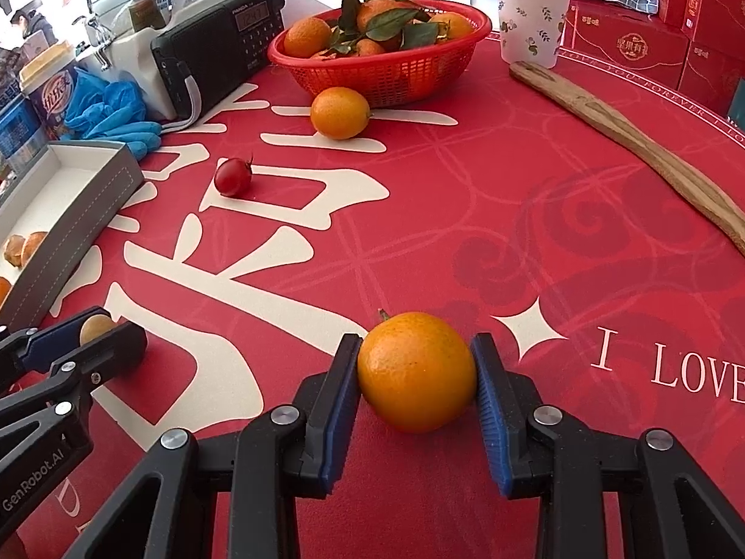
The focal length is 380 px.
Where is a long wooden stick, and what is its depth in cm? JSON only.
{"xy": [719, 209], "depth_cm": 16.0}
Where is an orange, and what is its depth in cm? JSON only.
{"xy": [418, 370], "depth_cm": 9.3}
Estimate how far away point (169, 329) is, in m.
0.146
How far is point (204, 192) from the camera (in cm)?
21.0
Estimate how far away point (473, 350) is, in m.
0.109
